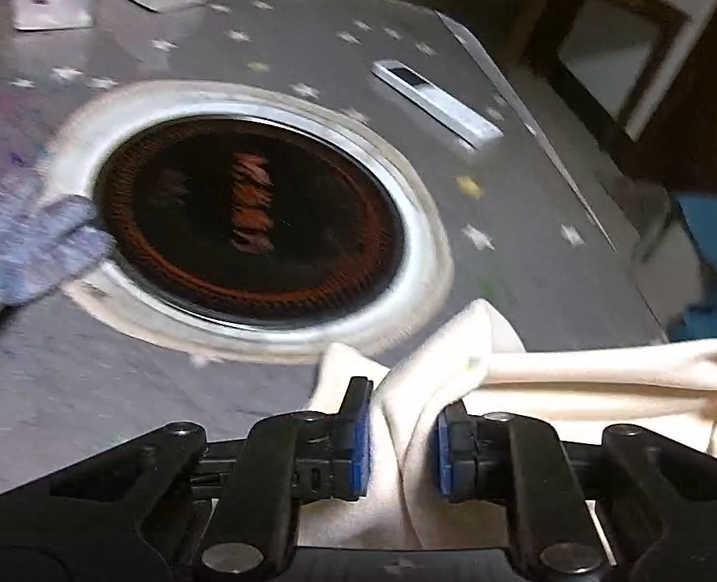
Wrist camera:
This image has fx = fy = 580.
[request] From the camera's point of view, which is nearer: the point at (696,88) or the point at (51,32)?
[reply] The point at (51,32)
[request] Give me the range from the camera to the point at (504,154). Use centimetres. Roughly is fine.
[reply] 59cm
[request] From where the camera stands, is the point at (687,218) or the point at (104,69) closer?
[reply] The point at (104,69)
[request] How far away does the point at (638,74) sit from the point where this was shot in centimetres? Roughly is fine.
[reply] 226cm
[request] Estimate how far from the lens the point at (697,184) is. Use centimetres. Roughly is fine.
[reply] 213cm
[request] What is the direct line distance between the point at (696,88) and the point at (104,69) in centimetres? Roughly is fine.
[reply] 233cm
